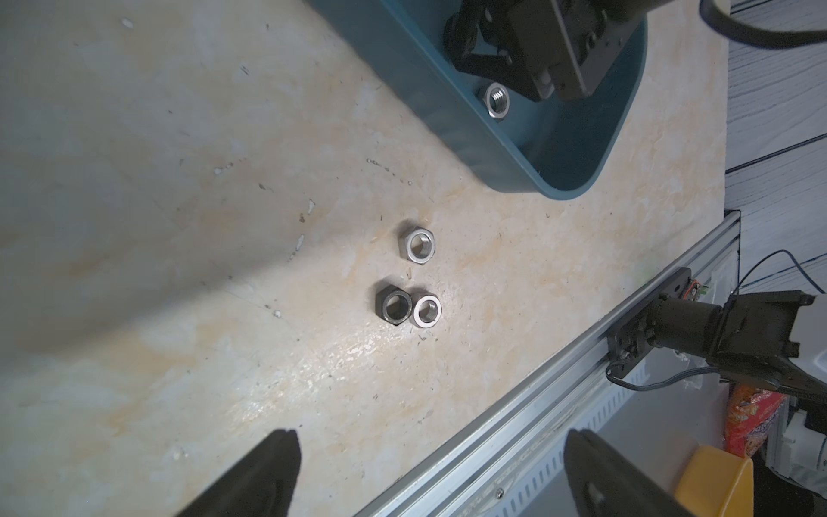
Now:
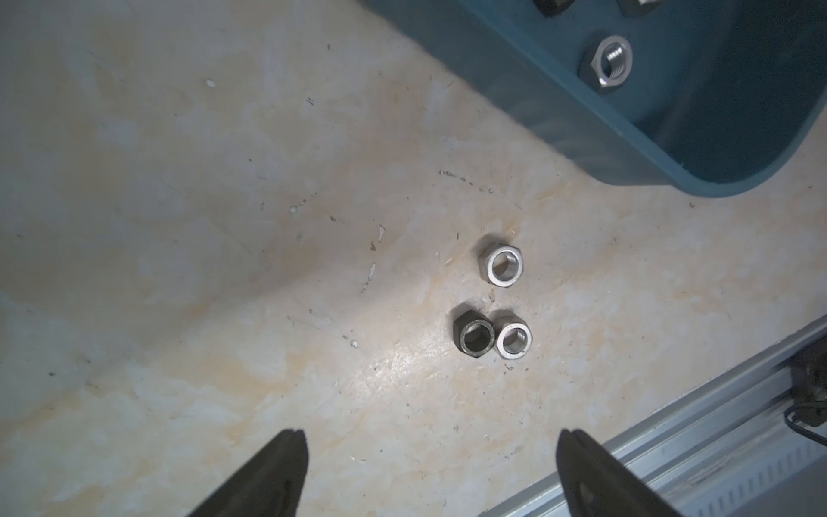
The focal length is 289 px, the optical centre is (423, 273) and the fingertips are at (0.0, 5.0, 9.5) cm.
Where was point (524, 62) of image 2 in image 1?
[441, 80]
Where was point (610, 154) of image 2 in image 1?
[497, 164]
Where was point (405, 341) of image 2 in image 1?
[330, 313]
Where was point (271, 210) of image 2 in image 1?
[192, 168]
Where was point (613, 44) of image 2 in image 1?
[497, 88]
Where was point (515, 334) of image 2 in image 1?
[428, 306]
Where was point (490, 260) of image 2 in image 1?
[409, 239]
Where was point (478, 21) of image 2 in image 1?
[410, 41]
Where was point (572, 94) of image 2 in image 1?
[474, 111]
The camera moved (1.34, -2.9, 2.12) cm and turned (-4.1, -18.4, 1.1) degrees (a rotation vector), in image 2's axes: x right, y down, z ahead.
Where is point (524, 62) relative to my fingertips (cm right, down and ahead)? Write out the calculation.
Match in image 1: (441, 80)
Lens distortion: small, but non-square pixels can throw off triangulation
Estimated depth ≈ 10.1 cm
Right of the camera ≈ 3.5 cm
Down from the camera ≈ -6.9 cm
From the fingertips = (right, down, depth) - fingertips = (3.5, -6.9, 10.1) - (0.0, 5.0, 9.5) = (3.5, -11.9, 0.6) cm
Between the fingers? no
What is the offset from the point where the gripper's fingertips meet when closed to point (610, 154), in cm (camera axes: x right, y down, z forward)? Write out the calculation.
Match in image 1: (497, 164)
Lens distortion: small, but non-square pixels can throw off triangulation
Estimated depth ≈ 13.3 cm
Right of the camera ≈ 8.6 cm
Down from the camera ≈ -5.1 cm
From the fingertips = (right, down, depth) - fingertips = (8.6, -5.1, 13.3) - (0.0, 5.0, 9.5) = (8.6, -10.1, 3.8) cm
Between the fingers? no
